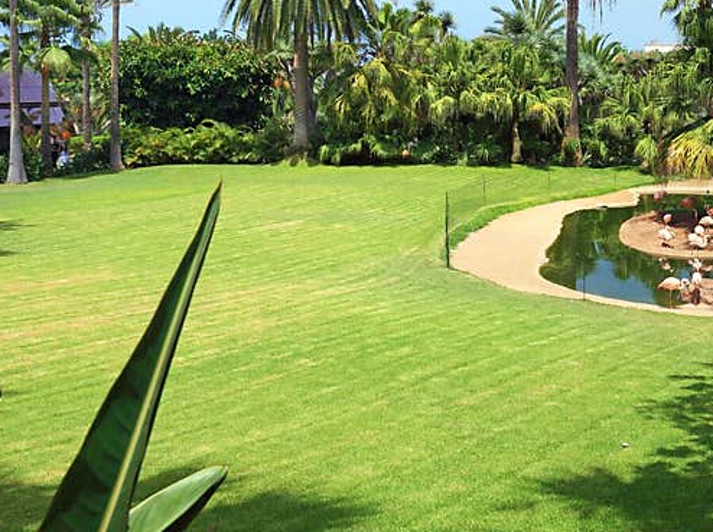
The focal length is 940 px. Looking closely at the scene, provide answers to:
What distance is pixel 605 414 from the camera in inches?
335

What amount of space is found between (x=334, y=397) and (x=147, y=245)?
41.5ft

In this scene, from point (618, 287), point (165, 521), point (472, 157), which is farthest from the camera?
point (472, 157)

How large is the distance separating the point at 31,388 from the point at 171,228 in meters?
14.1

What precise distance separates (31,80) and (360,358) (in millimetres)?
40454

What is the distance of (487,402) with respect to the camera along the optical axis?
904 centimetres

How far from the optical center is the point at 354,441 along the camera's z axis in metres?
7.91

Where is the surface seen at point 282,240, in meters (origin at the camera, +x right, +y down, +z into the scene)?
(-1.68, -0.61, 21.79)

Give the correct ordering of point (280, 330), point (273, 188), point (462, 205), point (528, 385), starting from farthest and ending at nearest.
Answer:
point (273, 188), point (462, 205), point (280, 330), point (528, 385)

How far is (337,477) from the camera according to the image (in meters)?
6.98

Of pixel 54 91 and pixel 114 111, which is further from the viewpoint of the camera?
pixel 54 91

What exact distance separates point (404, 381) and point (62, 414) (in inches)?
130

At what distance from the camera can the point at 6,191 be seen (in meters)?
34.7

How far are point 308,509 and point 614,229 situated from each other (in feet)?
66.1

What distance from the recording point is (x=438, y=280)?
16798 millimetres

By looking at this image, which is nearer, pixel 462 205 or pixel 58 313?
pixel 58 313

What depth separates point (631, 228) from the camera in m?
24.7

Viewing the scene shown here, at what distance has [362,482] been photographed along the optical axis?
22.5 ft

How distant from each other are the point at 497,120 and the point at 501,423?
107 ft

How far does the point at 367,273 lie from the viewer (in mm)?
17524

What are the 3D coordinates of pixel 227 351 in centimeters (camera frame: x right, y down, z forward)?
(-150, 99, 1135)

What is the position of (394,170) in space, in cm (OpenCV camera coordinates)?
(158, -393, 3861)

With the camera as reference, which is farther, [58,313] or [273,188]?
[273,188]
